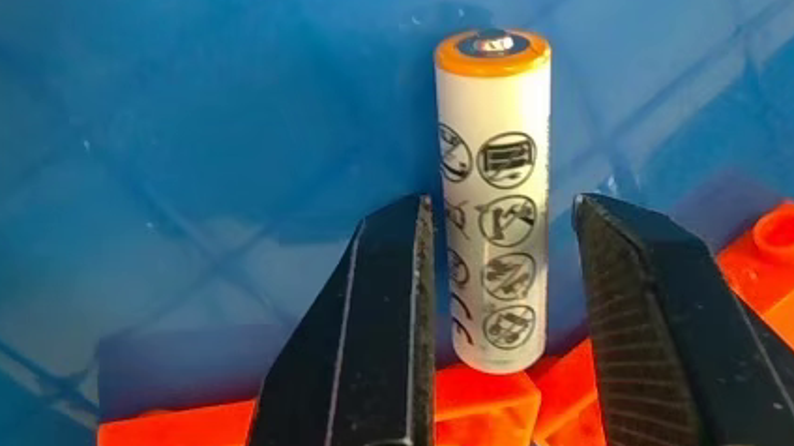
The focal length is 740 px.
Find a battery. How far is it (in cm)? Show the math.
Position in the image: (491, 199)
Edge pixels: (444, 202), (547, 202)
Apparent span = 547 − 444 = 103 px
True span ≈ 1.3 cm
Distance = focal length × true span ÷ apparent span = 740 × 1.3 ÷ 103 = 9.3 cm
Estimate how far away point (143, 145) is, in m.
0.086
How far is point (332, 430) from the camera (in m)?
0.060
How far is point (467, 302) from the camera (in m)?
0.102
